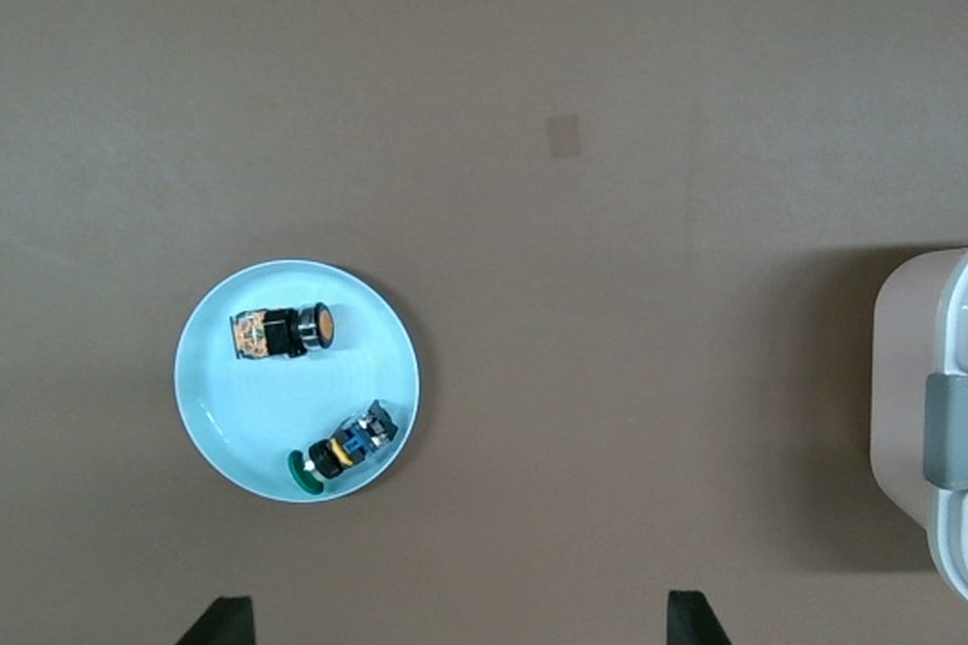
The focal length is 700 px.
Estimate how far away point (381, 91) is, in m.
0.516
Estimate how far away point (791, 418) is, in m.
0.541
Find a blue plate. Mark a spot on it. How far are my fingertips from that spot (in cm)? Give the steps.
Where the fingertips would meet: pixel (465, 607), depth ≈ 16.4 cm
Blue plate: pixel (248, 411), depth ≈ 54.8 cm
Forward = object depth − fingertip depth = 54.8 − 16.4 = 38.4 cm
Right of the fingertips ≈ -19.4 cm
Down from the fingertips ≈ -0.8 cm
Total distance = √(forward² + right² + down²) = √(38.4² + (-19.4)² + (-0.8)²) = 43.0 cm
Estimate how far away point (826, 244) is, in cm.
52.3
